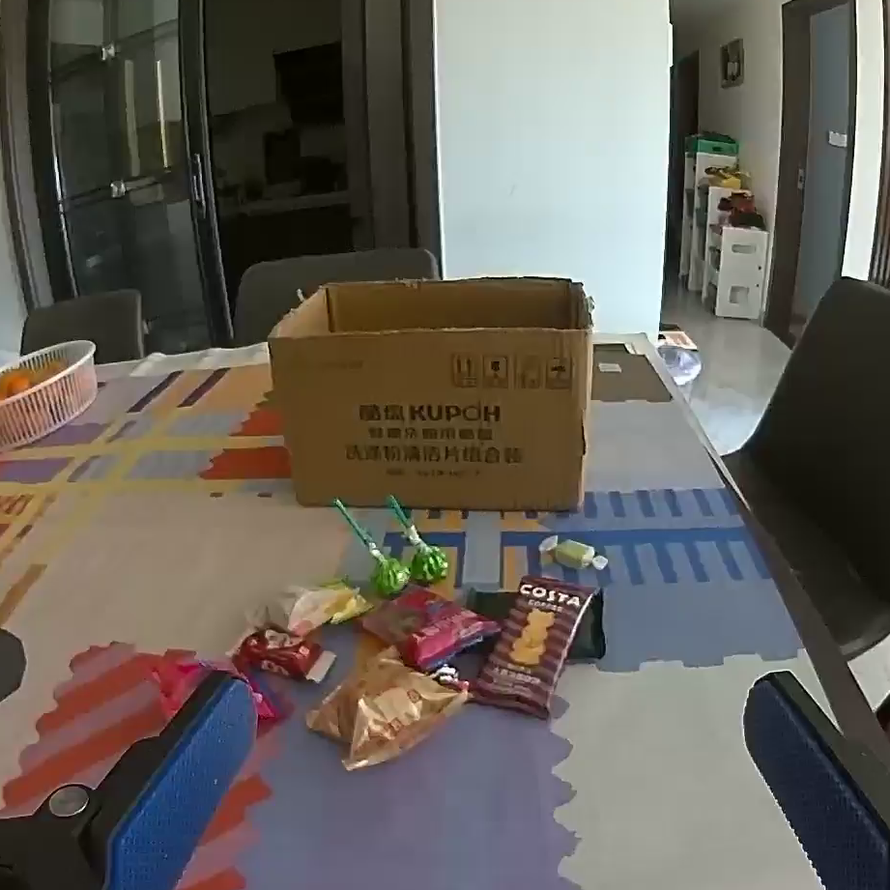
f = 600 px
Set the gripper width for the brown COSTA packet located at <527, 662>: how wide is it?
Best guess: 39 mm.
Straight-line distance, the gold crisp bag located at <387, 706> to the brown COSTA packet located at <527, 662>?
~88 mm
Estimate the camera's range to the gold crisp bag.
The depth is 266 mm.
